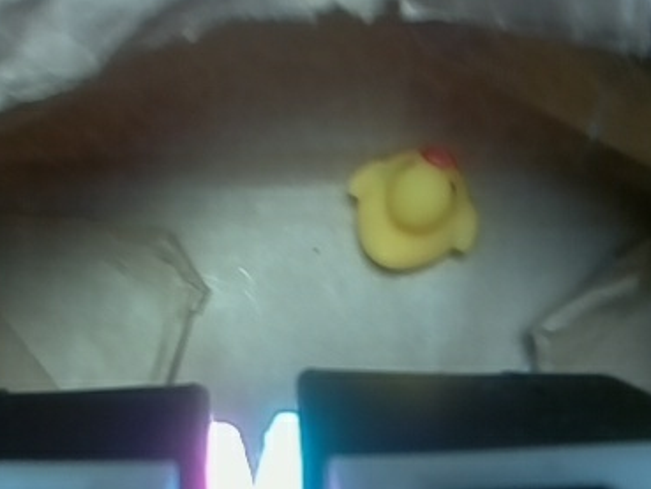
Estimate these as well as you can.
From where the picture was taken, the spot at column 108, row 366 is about 16 cm away.
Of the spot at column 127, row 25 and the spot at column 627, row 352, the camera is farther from the spot at column 627, row 352.
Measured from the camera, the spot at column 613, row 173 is 17 cm away.
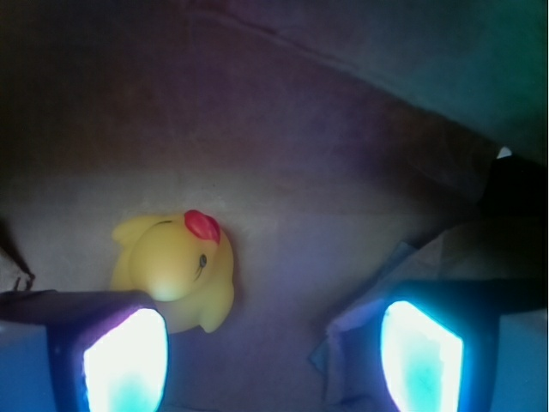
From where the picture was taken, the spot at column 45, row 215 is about 9 cm away.
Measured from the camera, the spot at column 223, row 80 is 9 cm away.
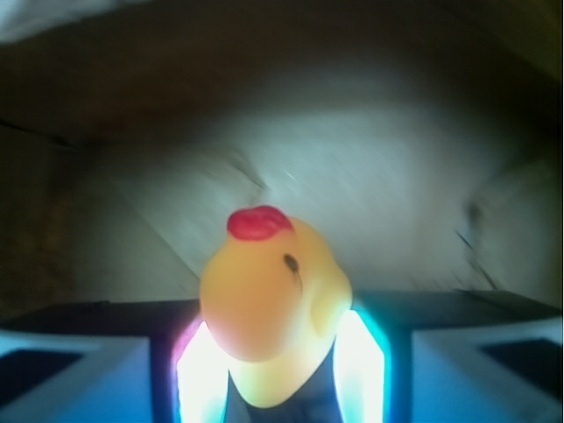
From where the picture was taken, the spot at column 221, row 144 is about 14 cm away.
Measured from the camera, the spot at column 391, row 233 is 13 cm away.
